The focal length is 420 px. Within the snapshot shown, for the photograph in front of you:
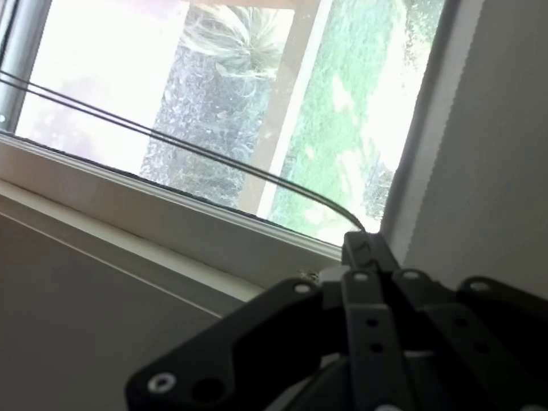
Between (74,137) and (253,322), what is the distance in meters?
0.436

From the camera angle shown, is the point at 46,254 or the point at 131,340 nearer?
the point at 131,340

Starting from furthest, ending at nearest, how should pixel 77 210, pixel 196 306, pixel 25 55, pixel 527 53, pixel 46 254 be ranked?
pixel 25 55
pixel 77 210
pixel 46 254
pixel 196 306
pixel 527 53

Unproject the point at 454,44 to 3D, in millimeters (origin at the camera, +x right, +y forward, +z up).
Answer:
(88, 202, 79)

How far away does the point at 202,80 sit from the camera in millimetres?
412

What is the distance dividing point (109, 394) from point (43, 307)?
8.8cm

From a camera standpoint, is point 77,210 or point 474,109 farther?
point 77,210

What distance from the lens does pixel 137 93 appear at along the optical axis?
1.467 ft

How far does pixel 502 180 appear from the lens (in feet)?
0.600

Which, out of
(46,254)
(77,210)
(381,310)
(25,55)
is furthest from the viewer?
(25,55)

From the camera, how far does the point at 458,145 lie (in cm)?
19.3

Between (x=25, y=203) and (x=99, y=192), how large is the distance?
0.189ft

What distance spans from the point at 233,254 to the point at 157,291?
64 millimetres

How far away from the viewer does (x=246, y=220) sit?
331 millimetres

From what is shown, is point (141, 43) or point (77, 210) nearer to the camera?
point (77, 210)

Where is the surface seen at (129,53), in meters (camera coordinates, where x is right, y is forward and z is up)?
(-0.158, 0.467, 0.167)

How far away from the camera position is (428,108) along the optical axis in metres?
0.207

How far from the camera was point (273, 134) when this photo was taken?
1.223ft

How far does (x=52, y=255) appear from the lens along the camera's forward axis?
0.321 metres

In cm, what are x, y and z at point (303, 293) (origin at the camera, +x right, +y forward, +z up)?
(0.8, 11.8, -2.5)

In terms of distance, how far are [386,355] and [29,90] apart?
57.2 centimetres

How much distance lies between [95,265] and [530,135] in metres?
0.277

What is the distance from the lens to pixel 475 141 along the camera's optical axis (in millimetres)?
190
